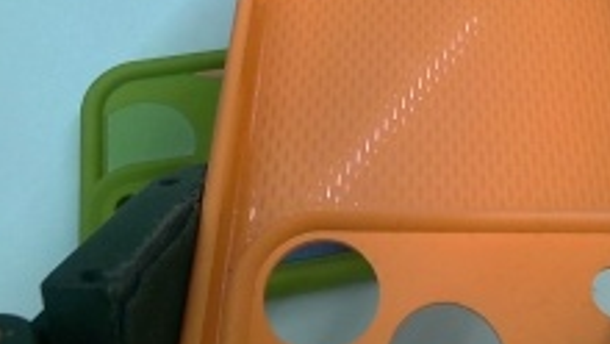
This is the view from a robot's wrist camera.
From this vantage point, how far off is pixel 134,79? 189 mm
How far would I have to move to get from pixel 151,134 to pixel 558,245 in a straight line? 133 mm
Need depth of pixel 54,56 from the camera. 209 mm
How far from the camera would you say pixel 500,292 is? 75 mm
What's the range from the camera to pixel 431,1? 96 mm
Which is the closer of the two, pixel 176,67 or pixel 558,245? pixel 558,245
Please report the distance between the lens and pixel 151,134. 182 mm
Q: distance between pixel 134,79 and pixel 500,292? 143 mm
